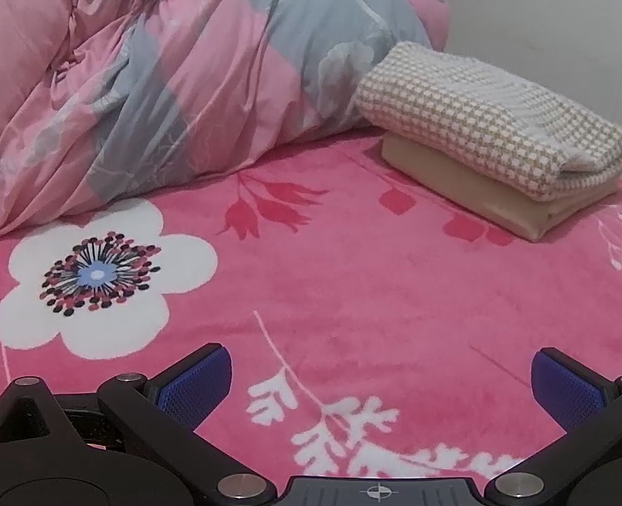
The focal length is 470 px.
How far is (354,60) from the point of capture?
0.60 m

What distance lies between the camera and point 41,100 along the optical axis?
0.52 metres

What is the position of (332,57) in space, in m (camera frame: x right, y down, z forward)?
(0.023, -0.261, 0.594)

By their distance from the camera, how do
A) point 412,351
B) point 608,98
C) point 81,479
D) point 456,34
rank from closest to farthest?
point 81,479
point 412,351
point 608,98
point 456,34

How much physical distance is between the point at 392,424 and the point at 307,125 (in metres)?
0.44

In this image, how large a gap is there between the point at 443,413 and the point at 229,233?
0.964ft

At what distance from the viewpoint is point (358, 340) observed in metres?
0.35

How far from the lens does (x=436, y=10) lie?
73.0 cm

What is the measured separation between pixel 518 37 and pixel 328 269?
131.4cm

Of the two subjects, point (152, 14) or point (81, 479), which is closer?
point (81, 479)

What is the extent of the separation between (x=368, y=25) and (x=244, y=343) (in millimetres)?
485

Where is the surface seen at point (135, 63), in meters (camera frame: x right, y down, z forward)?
(-0.221, -0.226, 0.514)

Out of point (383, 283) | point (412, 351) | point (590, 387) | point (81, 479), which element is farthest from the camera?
point (383, 283)

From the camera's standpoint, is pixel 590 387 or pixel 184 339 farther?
pixel 184 339

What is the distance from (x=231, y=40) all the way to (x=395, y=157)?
261mm

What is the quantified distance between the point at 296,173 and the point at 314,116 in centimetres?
9.0

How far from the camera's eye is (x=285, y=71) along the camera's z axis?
583 millimetres

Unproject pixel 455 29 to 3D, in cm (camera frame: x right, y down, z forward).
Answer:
(51.6, -83.3, 154.8)

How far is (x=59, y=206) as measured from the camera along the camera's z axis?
496mm

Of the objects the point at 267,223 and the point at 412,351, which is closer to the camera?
the point at 412,351

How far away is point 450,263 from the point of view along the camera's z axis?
1.397 ft

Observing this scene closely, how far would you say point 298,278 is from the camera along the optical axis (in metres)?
0.42

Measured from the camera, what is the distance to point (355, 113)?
642 millimetres
